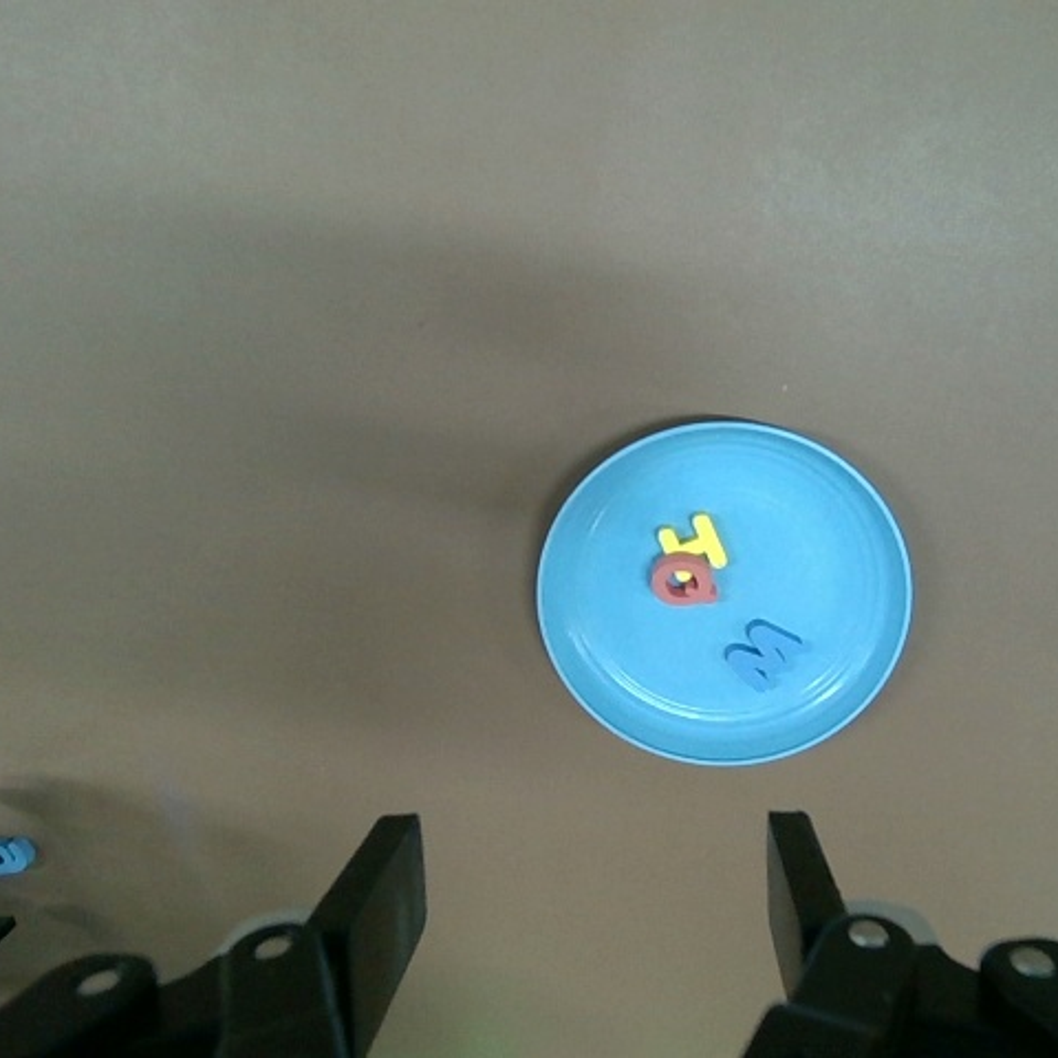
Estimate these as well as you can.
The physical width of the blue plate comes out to 0.196 m.
